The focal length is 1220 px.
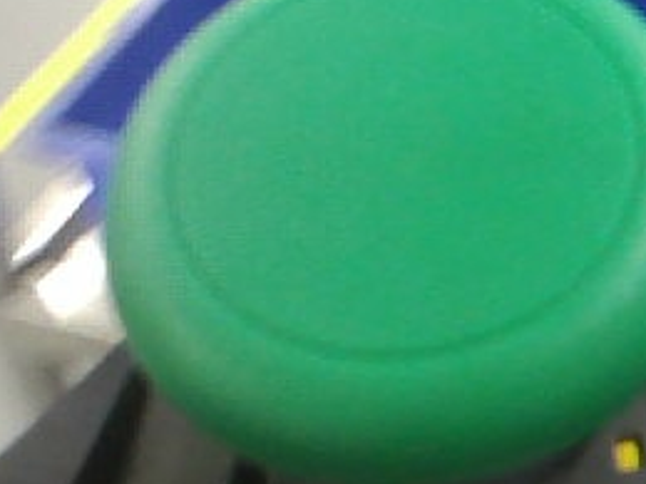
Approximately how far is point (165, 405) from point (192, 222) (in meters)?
0.03

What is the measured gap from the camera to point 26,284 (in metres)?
0.98

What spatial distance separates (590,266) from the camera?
76 millimetres

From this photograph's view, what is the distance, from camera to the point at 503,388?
0.07 meters

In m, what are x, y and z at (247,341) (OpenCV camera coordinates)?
(-0.005, 0.006, 0.077)

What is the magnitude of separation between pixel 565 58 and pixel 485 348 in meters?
0.02

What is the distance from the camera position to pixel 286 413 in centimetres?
7.6

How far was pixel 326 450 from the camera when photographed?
0.250 feet

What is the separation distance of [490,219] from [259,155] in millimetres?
16

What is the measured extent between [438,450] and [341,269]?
0.49 inches

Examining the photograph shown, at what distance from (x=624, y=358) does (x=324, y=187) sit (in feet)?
0.07

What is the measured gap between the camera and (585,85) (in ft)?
0.27

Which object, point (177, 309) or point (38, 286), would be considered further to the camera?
point (38, 286)

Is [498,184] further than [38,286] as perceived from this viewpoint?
No

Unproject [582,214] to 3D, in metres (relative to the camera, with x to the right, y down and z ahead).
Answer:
(0.016, -0.002, 0.078)

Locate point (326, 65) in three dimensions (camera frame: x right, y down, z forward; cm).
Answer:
(0.0, -1.3, 8.8)

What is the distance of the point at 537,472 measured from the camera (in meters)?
0.09

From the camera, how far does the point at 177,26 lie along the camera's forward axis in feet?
3.08

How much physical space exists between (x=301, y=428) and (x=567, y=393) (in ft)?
0.05

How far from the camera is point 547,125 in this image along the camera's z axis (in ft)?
0.27
